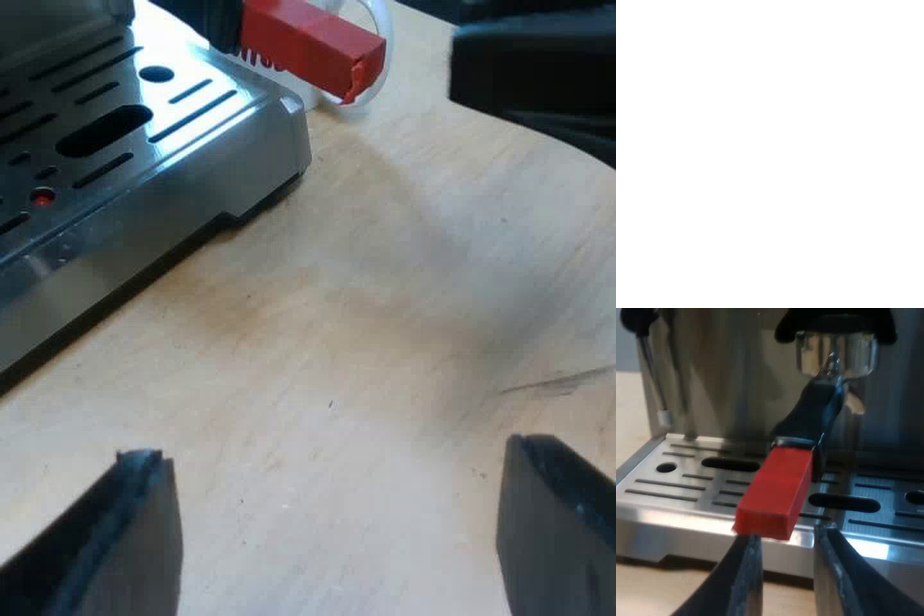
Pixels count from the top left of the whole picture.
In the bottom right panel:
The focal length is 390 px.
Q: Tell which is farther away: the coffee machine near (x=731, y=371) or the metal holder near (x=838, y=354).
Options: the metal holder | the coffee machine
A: the coffee machine
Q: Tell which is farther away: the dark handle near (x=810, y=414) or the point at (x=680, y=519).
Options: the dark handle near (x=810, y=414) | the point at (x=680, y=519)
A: the point at (x=680, y=519)
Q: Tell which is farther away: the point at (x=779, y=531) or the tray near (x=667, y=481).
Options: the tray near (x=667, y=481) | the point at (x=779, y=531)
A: the tray near (x=667, y=481)
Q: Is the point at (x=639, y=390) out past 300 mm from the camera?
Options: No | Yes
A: Yes
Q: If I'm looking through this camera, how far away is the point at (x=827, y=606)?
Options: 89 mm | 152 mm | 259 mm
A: 89 mm
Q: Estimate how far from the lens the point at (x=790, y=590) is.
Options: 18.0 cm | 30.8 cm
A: 30.8 cm
